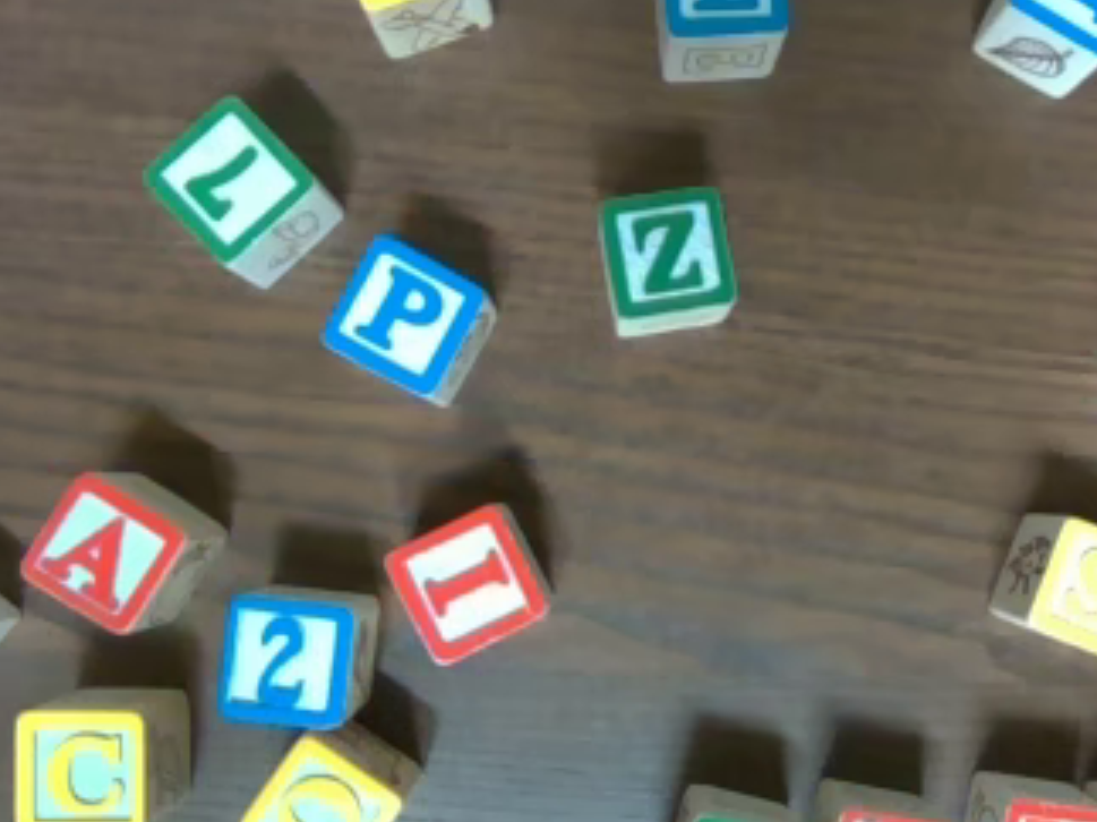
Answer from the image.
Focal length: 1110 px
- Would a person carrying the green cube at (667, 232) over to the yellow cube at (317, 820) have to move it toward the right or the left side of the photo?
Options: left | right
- left
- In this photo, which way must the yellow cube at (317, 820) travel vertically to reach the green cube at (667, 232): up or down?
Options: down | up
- up
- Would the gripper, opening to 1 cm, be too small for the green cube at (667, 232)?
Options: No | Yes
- Yes
